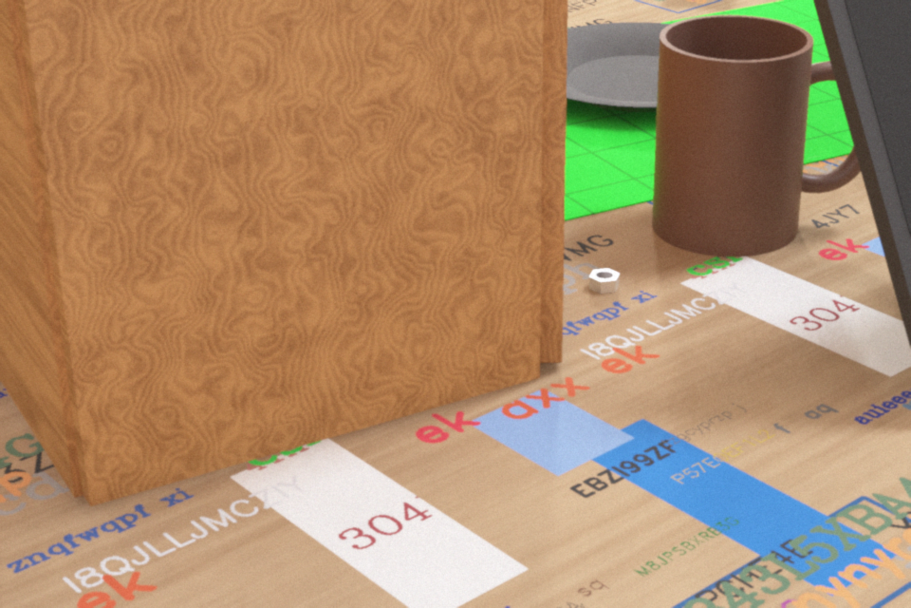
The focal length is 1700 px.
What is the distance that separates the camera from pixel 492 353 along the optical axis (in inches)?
28.50

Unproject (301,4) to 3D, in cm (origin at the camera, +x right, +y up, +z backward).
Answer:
(-5.6, 10.8, -61.6)

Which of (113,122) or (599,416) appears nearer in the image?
(113,122)

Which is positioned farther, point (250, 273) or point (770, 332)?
point (770, 332)

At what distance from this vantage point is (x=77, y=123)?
1.945ft

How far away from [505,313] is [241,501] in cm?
13.9

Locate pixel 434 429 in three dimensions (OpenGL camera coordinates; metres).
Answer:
(-0.009, -0.052, -0.706)

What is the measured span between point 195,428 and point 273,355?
0.042m

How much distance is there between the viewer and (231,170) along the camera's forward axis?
629 mm

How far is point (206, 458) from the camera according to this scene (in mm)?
674

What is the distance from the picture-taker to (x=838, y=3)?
694 mm

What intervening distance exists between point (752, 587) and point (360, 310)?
0.190 m

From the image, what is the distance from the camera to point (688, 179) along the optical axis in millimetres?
842

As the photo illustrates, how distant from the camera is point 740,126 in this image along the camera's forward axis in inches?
32.28

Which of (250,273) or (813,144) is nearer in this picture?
(250,273)

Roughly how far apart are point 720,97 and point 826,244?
0.103 metres

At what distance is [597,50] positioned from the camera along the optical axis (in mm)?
1115
